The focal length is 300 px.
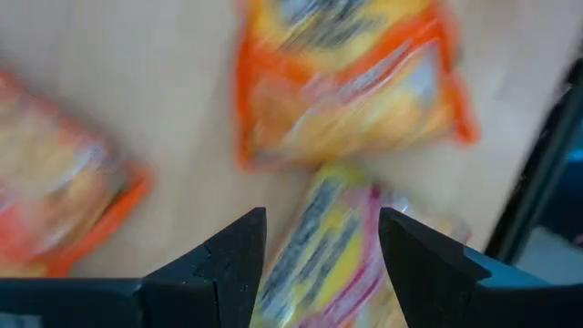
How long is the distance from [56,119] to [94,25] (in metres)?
0.06

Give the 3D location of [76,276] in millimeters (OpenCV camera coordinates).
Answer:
(-147, 74, 197)

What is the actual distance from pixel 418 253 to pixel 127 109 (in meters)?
0.18

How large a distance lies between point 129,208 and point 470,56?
252 millimetres

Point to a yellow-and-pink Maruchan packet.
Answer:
(314, 264)

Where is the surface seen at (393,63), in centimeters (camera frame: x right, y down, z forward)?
(5.2, -5.4, 15.3)

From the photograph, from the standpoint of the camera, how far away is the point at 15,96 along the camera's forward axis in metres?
0.16

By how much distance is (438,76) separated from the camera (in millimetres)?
164

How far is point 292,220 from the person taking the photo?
0.689ft

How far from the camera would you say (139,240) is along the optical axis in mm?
199

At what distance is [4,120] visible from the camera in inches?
6.06

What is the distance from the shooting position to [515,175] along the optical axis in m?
0.23

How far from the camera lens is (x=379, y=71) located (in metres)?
0.15

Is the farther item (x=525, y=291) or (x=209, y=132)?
(x=209, y=132)

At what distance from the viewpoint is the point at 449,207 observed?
0.738 ft

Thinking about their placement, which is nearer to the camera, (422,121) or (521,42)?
(422,121)

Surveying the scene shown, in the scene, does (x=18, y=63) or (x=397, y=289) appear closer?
(x=397, y=289)

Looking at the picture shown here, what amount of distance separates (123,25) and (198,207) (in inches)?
4.77
